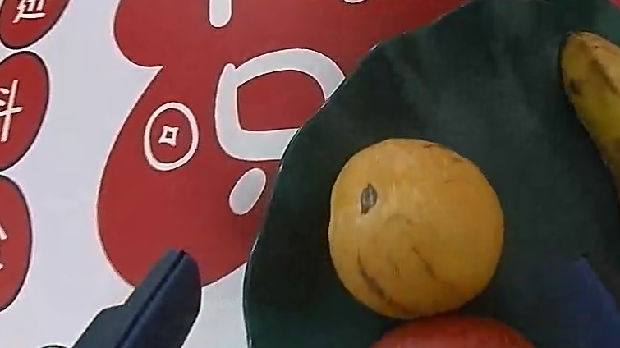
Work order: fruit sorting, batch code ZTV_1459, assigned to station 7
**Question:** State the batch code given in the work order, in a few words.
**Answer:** ZTV_1459

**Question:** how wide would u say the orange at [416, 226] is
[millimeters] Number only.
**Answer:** 51

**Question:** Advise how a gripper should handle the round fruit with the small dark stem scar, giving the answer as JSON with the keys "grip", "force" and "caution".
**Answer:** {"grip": "close the fingers on opposite sides, around its widest part", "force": "gentle", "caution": "avoid bruising the skin or bumping the neighbouring fruit"}

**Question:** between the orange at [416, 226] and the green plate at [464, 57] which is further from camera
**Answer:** green plate

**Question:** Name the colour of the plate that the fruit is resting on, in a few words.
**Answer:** Dark green

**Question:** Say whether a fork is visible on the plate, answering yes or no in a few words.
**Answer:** No, there isn't.

